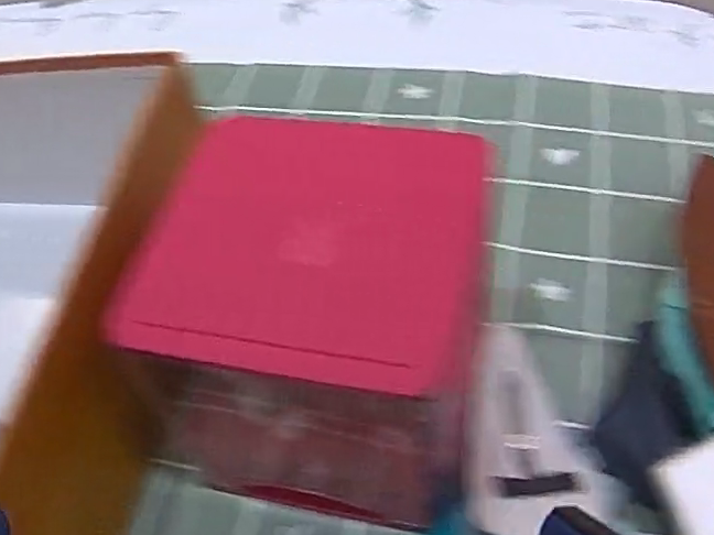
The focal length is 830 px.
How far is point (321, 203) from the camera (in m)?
0.302
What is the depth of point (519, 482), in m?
0.314
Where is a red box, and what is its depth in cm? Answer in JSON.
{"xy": [299, 298], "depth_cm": 27.9}
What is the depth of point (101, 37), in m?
0.615
